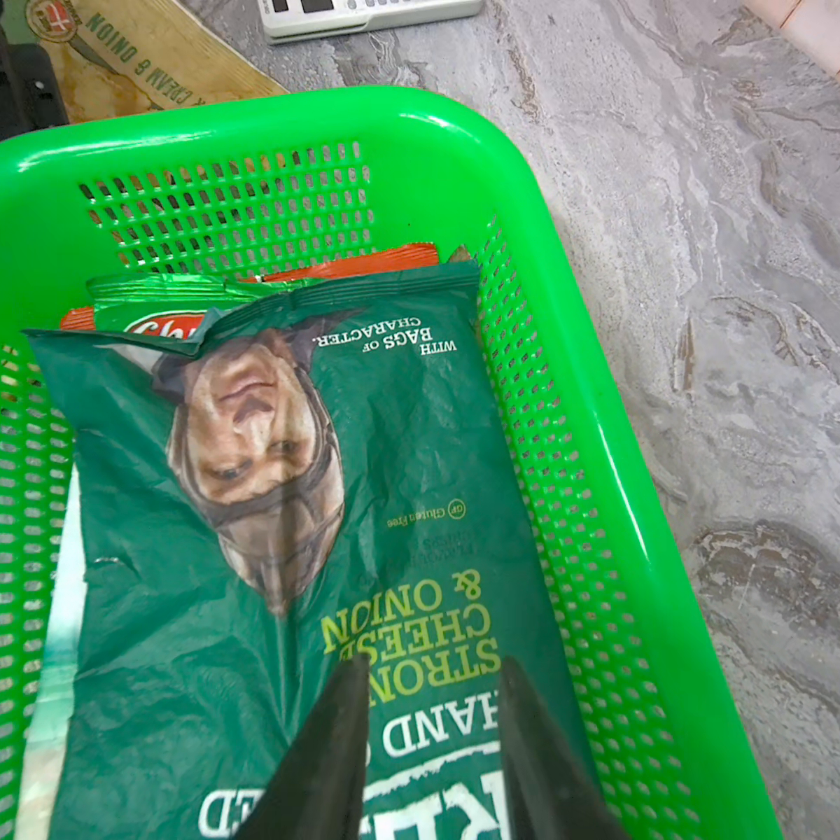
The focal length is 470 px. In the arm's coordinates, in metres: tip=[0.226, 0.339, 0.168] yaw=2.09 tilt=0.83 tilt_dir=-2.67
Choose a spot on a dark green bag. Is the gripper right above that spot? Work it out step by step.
Dark green bag: pixel (308, 523)
Where the gripper would land: (421, 644)
Error right in the image: about -0.046 m
Error up in the image: about 0.041 m
Image right, in the arm's axes = (cos(yaw), sin(yaw)) = (cos(2.09), sin(2.09)) = (-0.496, 0.868)
Image up, in the arm's axes = (-sin(yaw), cos(yaw)) = (-0.868, -0.496)
Move = error right * image right + error up * image up = -0.046 * (-0.496, 0.868) + 0.041 * (-0.868, -0.496) = (-0.013, -0.060) m
Goal = tip + move = (0.226, 0.339) + (-0.013, -0.060) = (0.213, 0.279) m
Distance to move = sqrt((-0.013)^2 + (-0.060)^2) = 0.061 m
Lined up (within 0.02 m)? 0.061 >= 0.02, so no
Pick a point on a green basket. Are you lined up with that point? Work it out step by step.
Green basket: pixel (243, 187)
Where the gripper would land: (421, 644)
Error right in the image: about -0.090 m
Error up in the image: about 0.186 m
Image right, in the arm's axes = (cos(yaw), sin(yaw)) = (cos(2.09), sin(2.09)) = (-0.496, 0.868)
Image up, in the arm's axes = (-sin(yaw), cos(yaw)) = (-0.868, -0.496)
Move = error right * image right + error up * image up = -0.090 * (-0.496, 0.868) + 0.186 * (-0.868, -0.496) = (-0.117, -0.170) m
Goal = tip + move = (0.226, 0.339) + (-0.117, -0.170) = (0.109, 0.169) m
Distance to move = sqrt((-0.117)^2 + (-0.170)^2) = 0.206 m
Lined up (within 0.02 m)? 0.206 >= 0.02, so no
